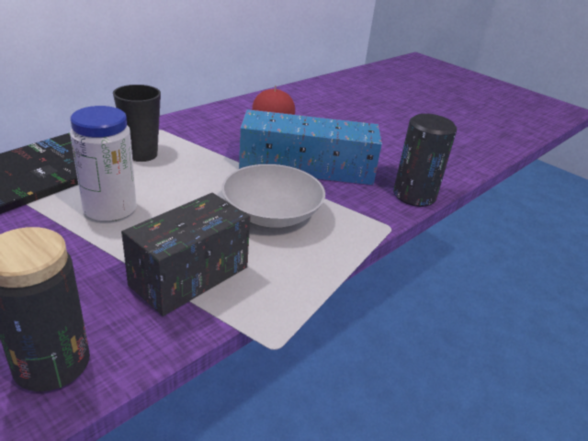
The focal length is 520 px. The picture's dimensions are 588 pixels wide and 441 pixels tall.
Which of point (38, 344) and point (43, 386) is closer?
point (38, 344)

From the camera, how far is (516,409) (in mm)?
1386

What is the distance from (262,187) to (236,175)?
43mm

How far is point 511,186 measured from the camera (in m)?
2.42

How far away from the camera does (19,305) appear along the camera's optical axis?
387 mm

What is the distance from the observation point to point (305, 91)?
1.11 meters

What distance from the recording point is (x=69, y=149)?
2.569ft

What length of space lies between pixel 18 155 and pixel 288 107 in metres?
0.43

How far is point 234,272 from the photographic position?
595 mm

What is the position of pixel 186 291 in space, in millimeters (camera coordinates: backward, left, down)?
(-545, 113, 75)

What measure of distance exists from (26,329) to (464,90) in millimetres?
1089

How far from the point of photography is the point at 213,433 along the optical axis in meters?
1.25

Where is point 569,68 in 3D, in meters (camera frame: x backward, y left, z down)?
(-2.445, -1.301, -0.719)

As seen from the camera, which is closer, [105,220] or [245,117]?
[105,220]

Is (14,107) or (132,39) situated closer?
(14,107)

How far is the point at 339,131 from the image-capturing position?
78.2cm

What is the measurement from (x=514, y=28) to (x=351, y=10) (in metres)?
1.49

